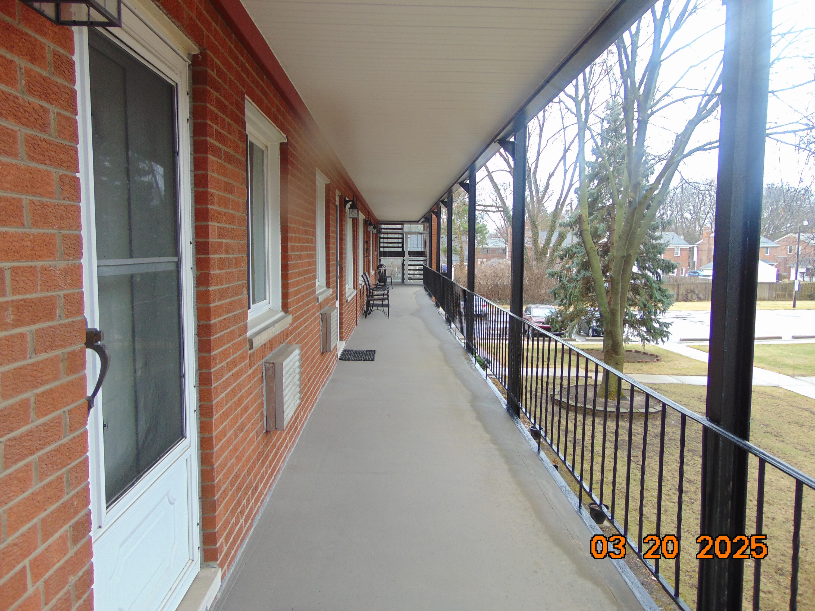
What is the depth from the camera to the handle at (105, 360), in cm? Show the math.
Opposite edges: (86, 328), (90, 410)
Physical span across the line of sight ~ 22.0 cm
Span in pixels = sqrt((90 - 86)**2 + (410 - 328)**2) = 82 px
Focal length ~ 590 px
Distance from the camera = focal length * physical span / span in pixels = 590 * 22.0 / 82 = 158.3 cm
